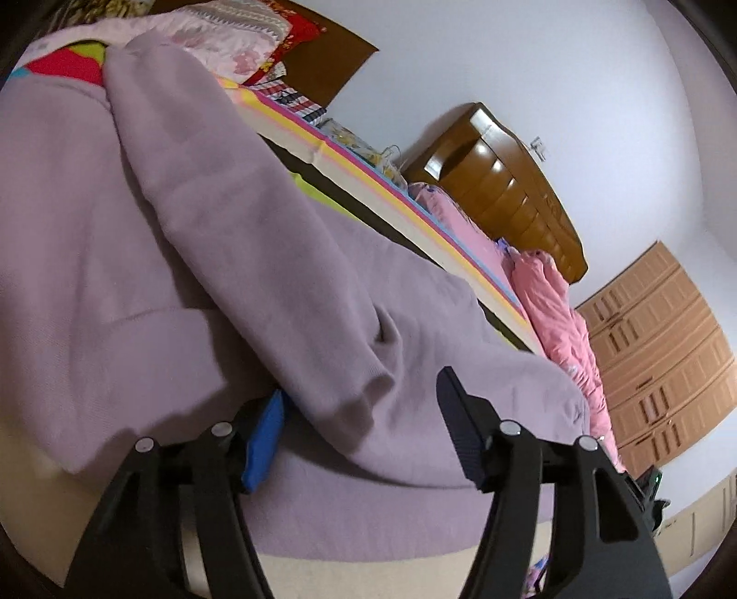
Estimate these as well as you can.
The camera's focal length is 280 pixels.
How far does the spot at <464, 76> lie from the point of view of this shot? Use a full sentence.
In camera coordinates, the spot at <464, 76> has a depth of 115.8 cm.
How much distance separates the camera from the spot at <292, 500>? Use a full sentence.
From the viewpoint of this photo, the spot at <292, 500> is 10.0 cm away.
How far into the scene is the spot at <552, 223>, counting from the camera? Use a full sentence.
The spot at <552, 223> is at a depth of 171.1 cm.
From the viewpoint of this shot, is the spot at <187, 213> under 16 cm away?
yes
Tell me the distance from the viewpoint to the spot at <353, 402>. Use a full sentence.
The depth of the spot at <353, 402> is 12.4 cm.
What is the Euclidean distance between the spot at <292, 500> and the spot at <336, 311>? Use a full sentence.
The 3D distance between the spot at <292, 500> and the spot at <336, 311> comes to 9.0 cm.
